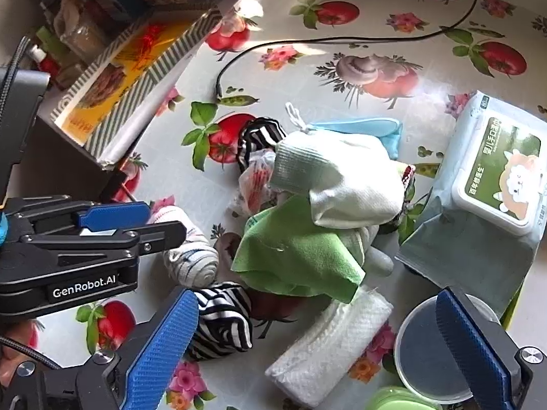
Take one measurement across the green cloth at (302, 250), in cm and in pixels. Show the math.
Actual size: about 8.9 cm
Edges: (244, 229), (365, 274)
Apparent size = sqrt((365 - 244)^2 + (274 - 229)^2) = 129 px
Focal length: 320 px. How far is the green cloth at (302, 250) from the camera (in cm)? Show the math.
Distance = focal length * actual size / apparent size = 320 * 8.9 / 129 = 22.1 cm
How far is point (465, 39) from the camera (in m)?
0.348
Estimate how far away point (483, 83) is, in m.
0.311
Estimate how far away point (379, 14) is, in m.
0.395
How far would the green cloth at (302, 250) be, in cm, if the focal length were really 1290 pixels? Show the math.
Distance = focal length * actual size / apparent size = 1290 * 8.9 / 129 = 89.0 cm
